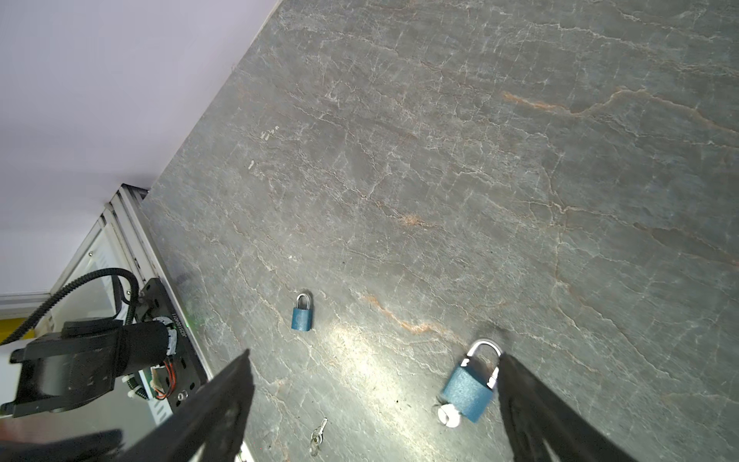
(1) Which side of the unlocked padlock at (468,393) is the blue padlock at (301,313) on, right or left?
(1) right
(2) left
Solution: (2) left
(2) If x increases rightward in the image, is the image x of the unlocked padlock at (468,393) minus the image x of the blue padlock at (301,313) negative or positive?
(1) negative
(2) positive
Solution: (2) positive
